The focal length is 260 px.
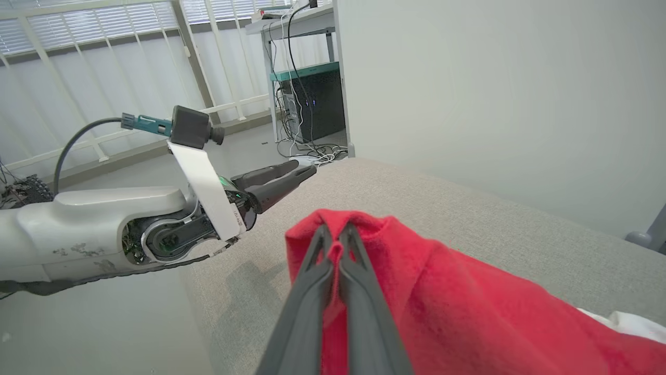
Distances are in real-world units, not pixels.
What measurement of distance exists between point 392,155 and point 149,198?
88.7 centimetres

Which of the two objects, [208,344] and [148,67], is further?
[148,67]

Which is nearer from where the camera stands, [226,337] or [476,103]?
[226,337]

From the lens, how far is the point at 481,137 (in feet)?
2.287

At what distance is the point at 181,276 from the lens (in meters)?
0.424

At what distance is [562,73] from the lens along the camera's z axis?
0.513 meters

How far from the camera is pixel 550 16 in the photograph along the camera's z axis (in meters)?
0.494

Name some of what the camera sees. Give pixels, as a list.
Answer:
- garment (468, 312)

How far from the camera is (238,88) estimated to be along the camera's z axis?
2.158m

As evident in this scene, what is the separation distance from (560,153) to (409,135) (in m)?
0.433

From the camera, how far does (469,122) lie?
2.329ft

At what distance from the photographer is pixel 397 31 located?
78.1cm

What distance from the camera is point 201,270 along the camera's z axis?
42.9 centimetres

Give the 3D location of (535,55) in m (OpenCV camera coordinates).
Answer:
(0.444, -0.331, 0.539)

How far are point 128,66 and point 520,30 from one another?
2.347 metres

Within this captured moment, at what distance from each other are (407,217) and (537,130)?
1.362ft

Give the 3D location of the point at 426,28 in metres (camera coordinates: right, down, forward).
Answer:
(0.266, -0.504, 0.710)

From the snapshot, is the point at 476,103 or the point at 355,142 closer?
the point at 476,103
